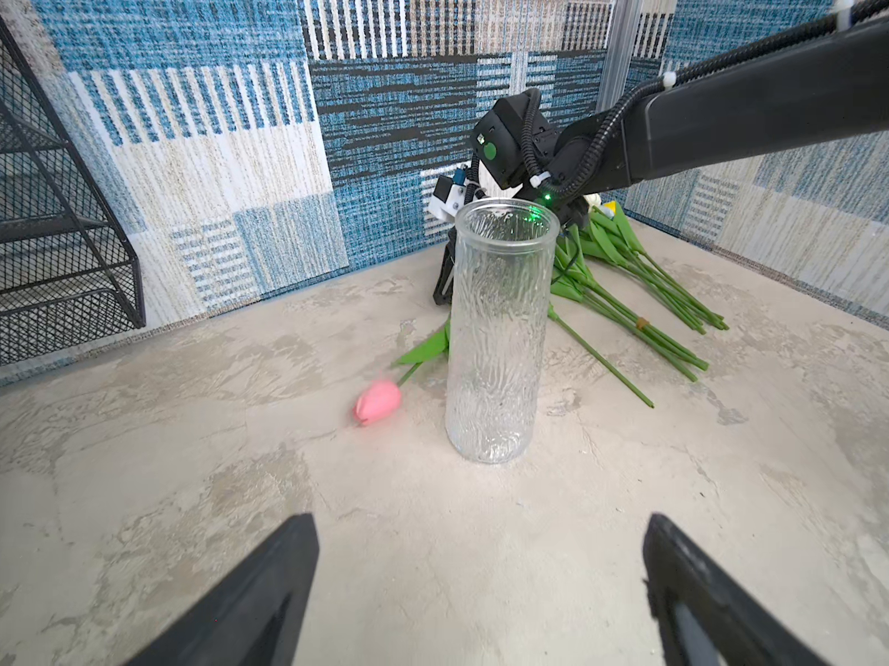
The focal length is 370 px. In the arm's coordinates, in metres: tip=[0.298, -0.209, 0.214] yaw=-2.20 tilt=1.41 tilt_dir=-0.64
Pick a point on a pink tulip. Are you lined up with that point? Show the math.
Pink tulip: at (376, 403)
Going straight down, the gripper lands: below the picture
Error right in the picture ≈ -0.086 m
Error up in the picture ≈ 0.200 m
Picture right, in the arm's axes = (cos(yaw), sin(yaw)) = (cos(-2.20), sin(-2.20)) = (-0.589, -0.808)
Picture up, in the arm's axes = (-sin(yaw), cos(yaw)) = (0.808, -0.589)
Move = error right * picture right + error up * picture up = -0.086 * (-0.589, -0.808) + 0.200 * (0.808, -0.589) = (0.212, -0.048) m
Target = tip + move = (0.298, -0.209) + (0.212, -0.048) = (0.510, -0.257) m
Length of the move = sqrt(0.212^2 + (-0.048)^2) = 0.217 m
Lined up (within 0.02 m)? 0.217 >= 0.02, so no
